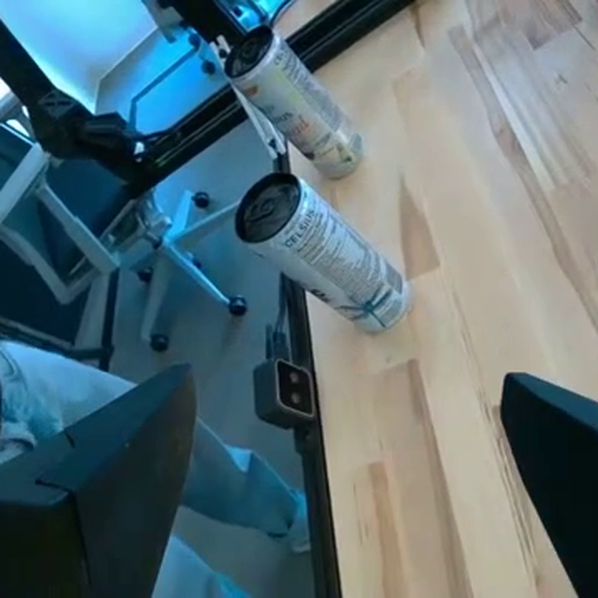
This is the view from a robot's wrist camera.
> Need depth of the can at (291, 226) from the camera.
0.345 meters
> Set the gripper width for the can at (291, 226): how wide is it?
0.054 meters
